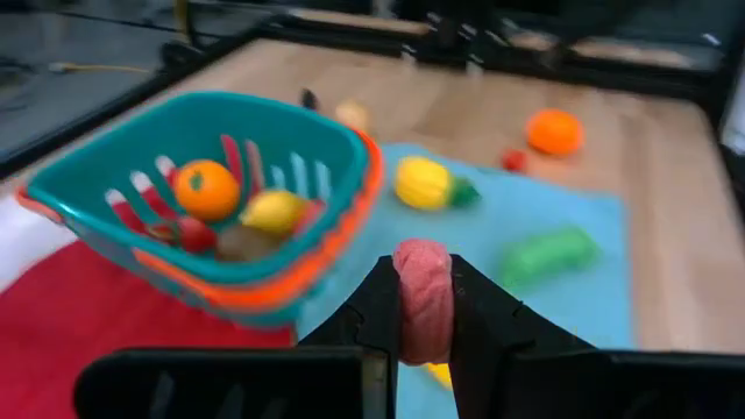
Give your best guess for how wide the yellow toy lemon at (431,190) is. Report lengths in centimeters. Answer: Around 4 cm
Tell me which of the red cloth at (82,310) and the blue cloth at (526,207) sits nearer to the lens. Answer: The red cloth
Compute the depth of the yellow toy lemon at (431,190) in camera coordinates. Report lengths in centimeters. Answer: Around 34 cm
